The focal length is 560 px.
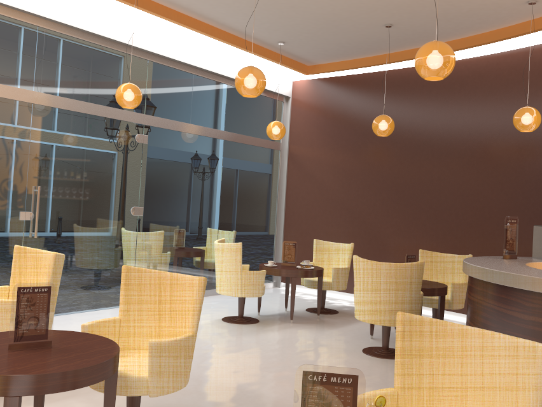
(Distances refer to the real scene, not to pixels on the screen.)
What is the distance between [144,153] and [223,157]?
1634mm

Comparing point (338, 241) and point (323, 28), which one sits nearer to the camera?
point (323, 28)

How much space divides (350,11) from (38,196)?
4.42 metres

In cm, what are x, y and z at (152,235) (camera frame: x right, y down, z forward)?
(-167, 45, 800)

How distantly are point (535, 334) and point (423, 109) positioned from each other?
5374 millimetres

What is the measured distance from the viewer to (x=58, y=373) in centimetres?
255

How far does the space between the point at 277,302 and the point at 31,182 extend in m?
4.06

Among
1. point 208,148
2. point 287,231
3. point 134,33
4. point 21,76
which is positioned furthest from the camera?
point 287,231

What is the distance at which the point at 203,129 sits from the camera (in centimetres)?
869

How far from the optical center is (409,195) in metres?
8.81

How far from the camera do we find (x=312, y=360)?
5.55 meters

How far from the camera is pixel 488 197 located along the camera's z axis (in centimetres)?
787

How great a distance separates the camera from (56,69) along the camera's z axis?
6697mm

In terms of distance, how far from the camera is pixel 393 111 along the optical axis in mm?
9062

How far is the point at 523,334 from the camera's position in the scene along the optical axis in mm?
3993

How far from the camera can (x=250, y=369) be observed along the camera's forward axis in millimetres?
5108

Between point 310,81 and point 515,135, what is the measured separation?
385 centimetres

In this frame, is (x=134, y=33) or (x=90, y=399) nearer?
(x=90, y=399)

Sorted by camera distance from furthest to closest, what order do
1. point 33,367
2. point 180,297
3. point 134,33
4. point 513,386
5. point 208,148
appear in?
1. point 208,148
2. point 134,33
3. point 180,297
4. point 33,367
5. point 513,386

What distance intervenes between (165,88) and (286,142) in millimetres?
2978

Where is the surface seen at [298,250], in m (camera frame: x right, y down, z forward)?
(0.50, 0.84, 10.14)

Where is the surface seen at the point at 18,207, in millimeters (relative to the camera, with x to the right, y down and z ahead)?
(-2868, 43, 6415)
